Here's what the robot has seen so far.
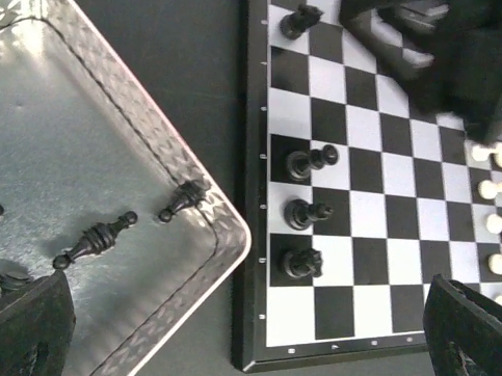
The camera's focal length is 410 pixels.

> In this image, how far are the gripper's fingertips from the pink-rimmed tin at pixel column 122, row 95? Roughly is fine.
6 inches.
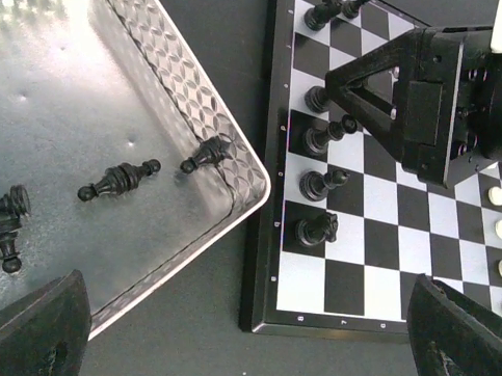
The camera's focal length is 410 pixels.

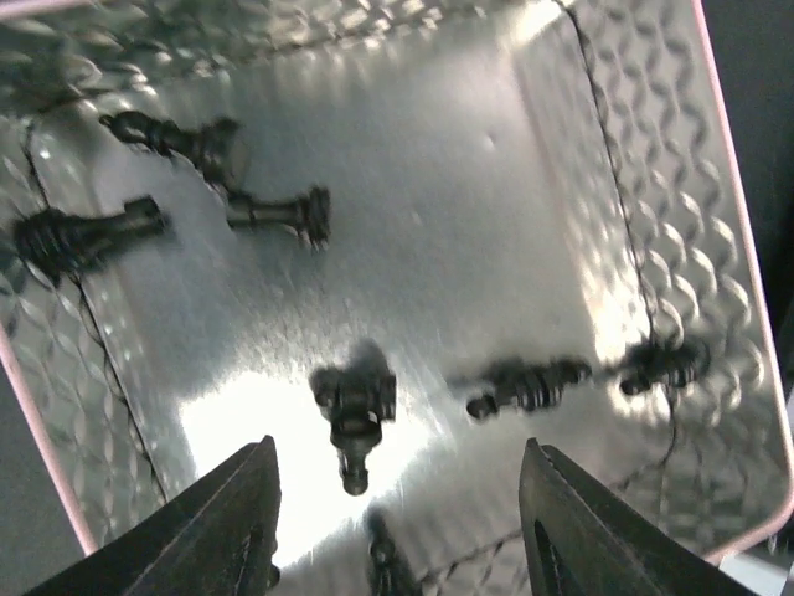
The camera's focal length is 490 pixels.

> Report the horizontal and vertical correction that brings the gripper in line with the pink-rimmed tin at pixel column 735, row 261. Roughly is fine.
Right 4 inches, then up 1 inch.
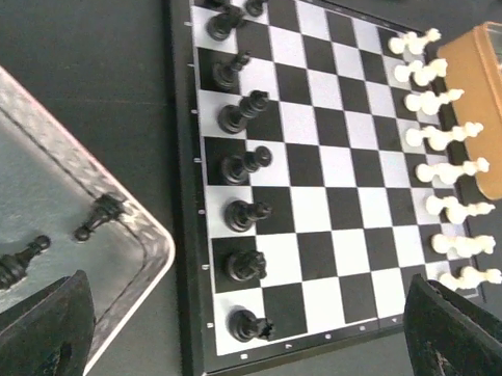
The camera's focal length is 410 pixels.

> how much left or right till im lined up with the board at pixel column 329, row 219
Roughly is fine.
Right 2 inches.
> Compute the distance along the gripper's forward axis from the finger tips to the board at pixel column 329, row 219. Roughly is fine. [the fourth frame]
7 inches.
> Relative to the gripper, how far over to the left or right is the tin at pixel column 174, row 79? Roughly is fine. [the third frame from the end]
Left 2 inches.
